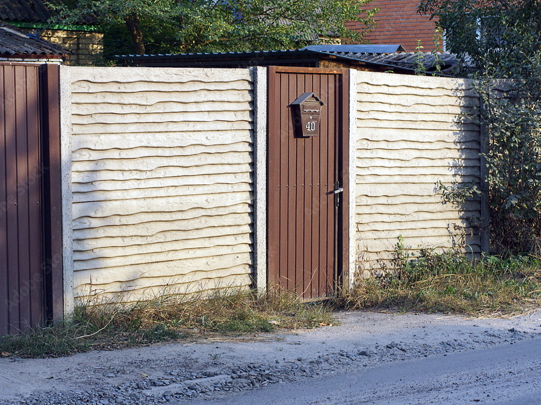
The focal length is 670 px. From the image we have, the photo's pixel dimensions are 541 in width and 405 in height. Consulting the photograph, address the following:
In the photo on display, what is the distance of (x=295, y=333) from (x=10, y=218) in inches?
98.0

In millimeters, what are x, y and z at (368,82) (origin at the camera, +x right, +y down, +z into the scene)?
(1011, -1239, 6929)

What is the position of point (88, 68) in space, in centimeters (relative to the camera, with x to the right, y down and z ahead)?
(-147, -109, 545)

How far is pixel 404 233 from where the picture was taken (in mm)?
7245

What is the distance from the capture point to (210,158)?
608cm

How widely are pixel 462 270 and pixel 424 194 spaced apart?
3.03 ft

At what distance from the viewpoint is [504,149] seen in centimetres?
771

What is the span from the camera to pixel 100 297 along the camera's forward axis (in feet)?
18.4

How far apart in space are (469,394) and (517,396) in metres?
0.31

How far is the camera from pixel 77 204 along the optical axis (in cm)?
547

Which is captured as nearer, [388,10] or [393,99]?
[393,99]

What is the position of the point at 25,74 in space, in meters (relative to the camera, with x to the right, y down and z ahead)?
(-1.90, -1.00, 5.24)

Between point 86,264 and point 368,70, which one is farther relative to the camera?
point 368,70

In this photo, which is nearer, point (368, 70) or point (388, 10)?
point (368, 70)

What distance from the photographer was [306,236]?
6.68m

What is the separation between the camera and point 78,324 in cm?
539

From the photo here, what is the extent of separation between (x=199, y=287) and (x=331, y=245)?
4.90 ft

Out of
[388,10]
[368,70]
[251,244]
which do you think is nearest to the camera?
[251,244]

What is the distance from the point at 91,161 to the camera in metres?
5.52

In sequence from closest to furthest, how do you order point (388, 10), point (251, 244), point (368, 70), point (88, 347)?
point (88, 347), point (251, 244), point (368, 70), point (388, 10)

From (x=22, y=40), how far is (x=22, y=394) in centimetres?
1295

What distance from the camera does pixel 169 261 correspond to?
595 centimetres

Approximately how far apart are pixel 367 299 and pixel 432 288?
0.72m
